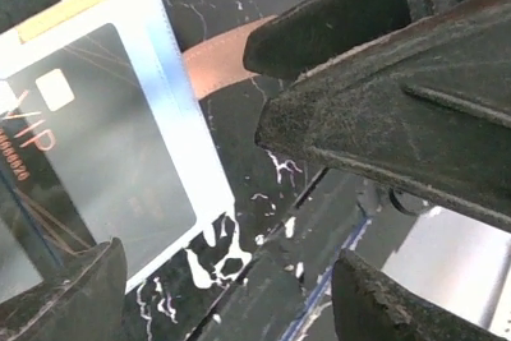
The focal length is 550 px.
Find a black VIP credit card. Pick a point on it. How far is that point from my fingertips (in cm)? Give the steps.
Where the fingertips would meet: at (224, 255), depth ~ 14.9 cm
Black VIP credit card: at (64, 123), depth ~ 17.5 cm
Ahead = object depth - fingertip depth = 17.5 - 14.9 = 2.6 cm
Right of the fingertips ~ -5.1 cm
Down from the fingertips ~ -3.9 cm
Total distance = sqrt(ahead**2 + right**2 + down**2) = sqrt(2.6**2 + (-5.1)**2 + (-3.9)**2) = 6.9 cm
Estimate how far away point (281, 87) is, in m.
0.29
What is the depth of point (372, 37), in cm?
17.8
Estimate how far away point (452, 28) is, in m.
0.12
